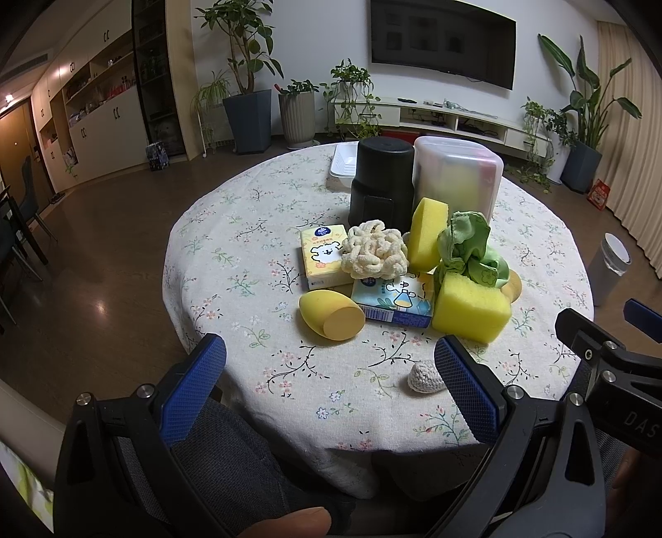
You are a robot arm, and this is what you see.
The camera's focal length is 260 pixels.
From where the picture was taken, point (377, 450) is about 0.144m away.
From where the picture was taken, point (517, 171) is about 1.735m away.
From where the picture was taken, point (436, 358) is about 0.106m away.
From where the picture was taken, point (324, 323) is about 0.195m away.
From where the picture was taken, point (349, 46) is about 1.525m away.
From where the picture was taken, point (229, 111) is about 1.669m away.
